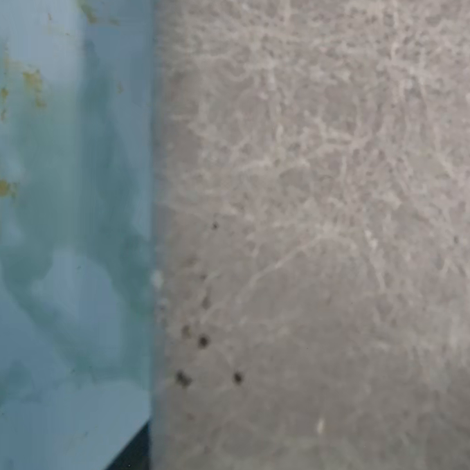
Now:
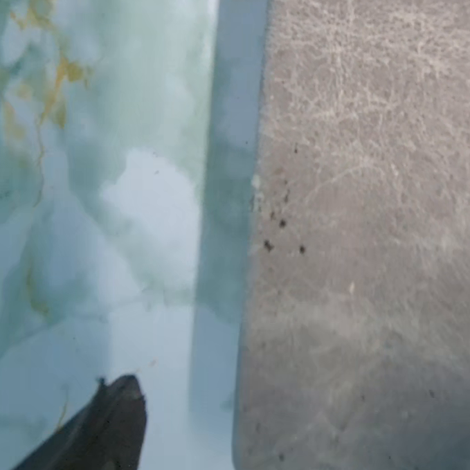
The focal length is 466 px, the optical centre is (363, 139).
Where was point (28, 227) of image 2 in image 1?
out of view
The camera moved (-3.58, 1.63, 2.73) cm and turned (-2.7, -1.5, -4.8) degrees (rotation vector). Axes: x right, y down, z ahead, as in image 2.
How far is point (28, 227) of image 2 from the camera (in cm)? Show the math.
Same point in image 1: out of view, so can't triangulate
Depth by eye ~ 13.9 cm
